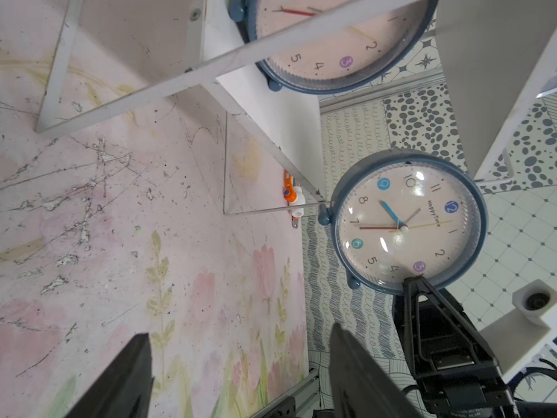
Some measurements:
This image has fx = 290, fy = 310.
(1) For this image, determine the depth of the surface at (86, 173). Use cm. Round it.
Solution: I'd say 24cm.
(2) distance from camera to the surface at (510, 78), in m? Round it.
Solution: The surface at (510, 78) sits about 0.21m away.
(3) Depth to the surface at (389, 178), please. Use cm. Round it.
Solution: Maybe 26cm.
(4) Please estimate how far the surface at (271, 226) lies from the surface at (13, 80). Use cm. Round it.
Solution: Roughly 50cm in a straight line.
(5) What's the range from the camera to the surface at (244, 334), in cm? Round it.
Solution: I'd say 48cm.
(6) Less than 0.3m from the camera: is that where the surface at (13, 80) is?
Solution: Yes
